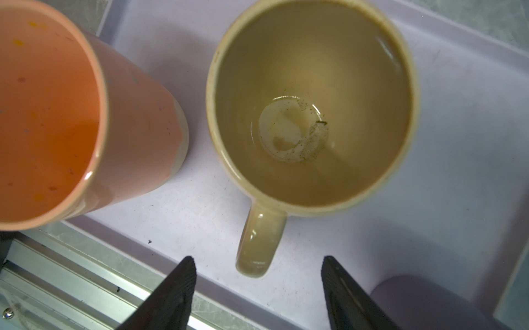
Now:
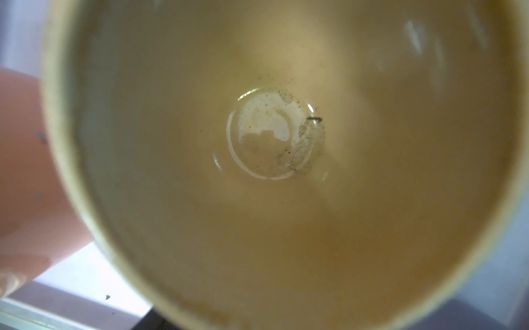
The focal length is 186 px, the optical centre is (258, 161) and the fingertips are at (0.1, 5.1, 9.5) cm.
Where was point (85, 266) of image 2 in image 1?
[135, 215]
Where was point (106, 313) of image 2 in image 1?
[147, 253]
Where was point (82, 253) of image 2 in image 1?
[136, 203]
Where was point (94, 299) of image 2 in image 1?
[140, 242]
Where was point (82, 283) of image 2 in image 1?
[132, 227]
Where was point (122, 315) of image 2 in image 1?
[159, 257]
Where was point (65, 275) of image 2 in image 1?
[120, 220]
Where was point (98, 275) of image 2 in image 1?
[145, 223]
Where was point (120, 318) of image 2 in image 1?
[158, 258]
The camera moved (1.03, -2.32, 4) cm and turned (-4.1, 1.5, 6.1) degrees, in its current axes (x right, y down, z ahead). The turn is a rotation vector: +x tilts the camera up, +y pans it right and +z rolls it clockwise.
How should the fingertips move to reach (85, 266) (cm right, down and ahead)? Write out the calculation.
Same point in image 1: (135, 215)
Lens distortion: small
Without the rotation = (135, 215) rotated by (4.1, -1.5, -6.1) degrees = (136, 215)
Disparity in x = 136 − 85 = 51 px
Pixels from centre = 136 − 258 = -122 px
Depth = (focal length × move right − pixels from centre × move ahead) ÷ disparity = (186 × 1.03 − (-122) × 4) ÷ 51 = (191.58 − (-488)) ÷ 51 = 679.58 ÷ 51 = 13.3 cm
Right of the camera ≈ -12.4 cm
Down from the camera ≈ 7.1 cm
From the fingertips = (right, down, depth) − fingertips = (-12.4, 7.1, 13.3) − (0.1, 5.1, 9.5) = (-12.5, 2.0, 3.8) cm
Between the fingers? no
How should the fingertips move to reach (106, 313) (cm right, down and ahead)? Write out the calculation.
Same point in image 1: (147, 253)
Lens distortion: small
Without the rotation = (147, 253) rotated by (4.1, -1.5, -6.1) degrees = (154, 249)
Disparity in y = 249 − 313 = -64 px
Pixels from centre = 249 − 161 = 88 px
Depth = (focal length × move down − pixels from centre × move ahead) ÷ disparity = (186 × (-2.32) − 88 × 4) ÷ (-64) = (-431.52 − 352) ÷ (-64) = -783.52 ÷ (-64) = 12.2 cm
Right of the camera ≈ -10.0 cm
Down from the camera ≈ 9.4 cm
From the fingertips = (right, down, depth) − fingertips = (-10.0, 9.4, 12.2) − (0.1, 5.1, 9.5) = (-10.1, 4.3, 2.7) cm
Between the fingers? no
